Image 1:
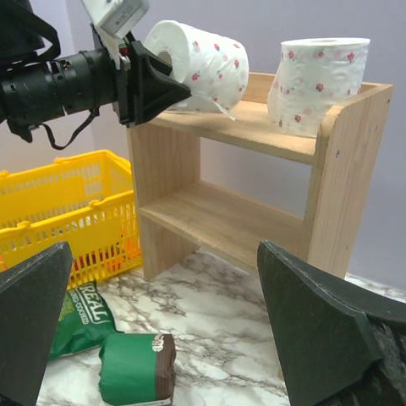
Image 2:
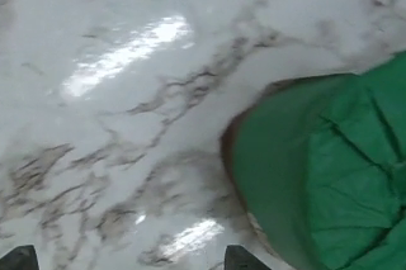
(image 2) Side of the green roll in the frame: right.
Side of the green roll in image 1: left.
